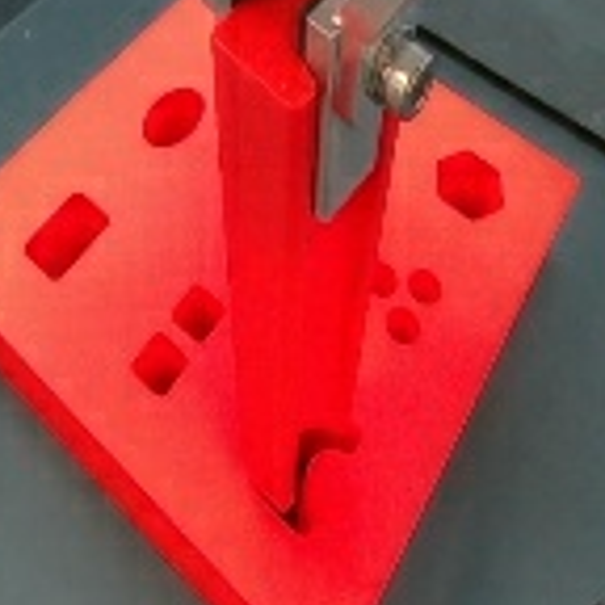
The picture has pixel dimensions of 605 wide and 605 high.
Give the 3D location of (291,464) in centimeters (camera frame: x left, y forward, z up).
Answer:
(0.4, 22.2, -4.1)

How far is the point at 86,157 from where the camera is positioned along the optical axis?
31.6 cm

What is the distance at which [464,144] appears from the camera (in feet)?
1.118

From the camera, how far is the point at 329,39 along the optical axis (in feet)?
0.367

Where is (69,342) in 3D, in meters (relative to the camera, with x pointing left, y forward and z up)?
(0.098, 0.270, -0.013)

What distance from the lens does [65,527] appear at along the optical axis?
11.26 inches

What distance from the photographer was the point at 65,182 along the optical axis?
307mm

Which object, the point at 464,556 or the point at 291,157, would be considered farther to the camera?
the point at 464,556

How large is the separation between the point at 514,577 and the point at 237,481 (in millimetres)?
132

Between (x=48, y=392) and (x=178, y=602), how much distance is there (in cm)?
8.6

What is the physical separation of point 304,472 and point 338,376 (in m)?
0.053

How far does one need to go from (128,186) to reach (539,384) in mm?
218

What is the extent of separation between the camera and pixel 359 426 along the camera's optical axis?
26.5 cm

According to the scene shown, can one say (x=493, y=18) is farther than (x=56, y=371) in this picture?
Yes

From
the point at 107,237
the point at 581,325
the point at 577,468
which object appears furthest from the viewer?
the point at 581,325

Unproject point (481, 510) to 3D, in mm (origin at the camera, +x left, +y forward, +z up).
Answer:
(-81, 308, -71)

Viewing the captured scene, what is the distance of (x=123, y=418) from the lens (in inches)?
10.14

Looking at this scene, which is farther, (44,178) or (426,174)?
(426,174)

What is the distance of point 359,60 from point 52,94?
342 millimetres

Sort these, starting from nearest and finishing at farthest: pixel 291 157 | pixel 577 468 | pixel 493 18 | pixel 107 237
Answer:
pixel 291 157 → pixel 107 237 → pixel 577 468 → pixel 493 18

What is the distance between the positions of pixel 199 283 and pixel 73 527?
0.099 meters

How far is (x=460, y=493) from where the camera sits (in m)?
0.311

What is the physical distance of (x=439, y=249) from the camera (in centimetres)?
30.9
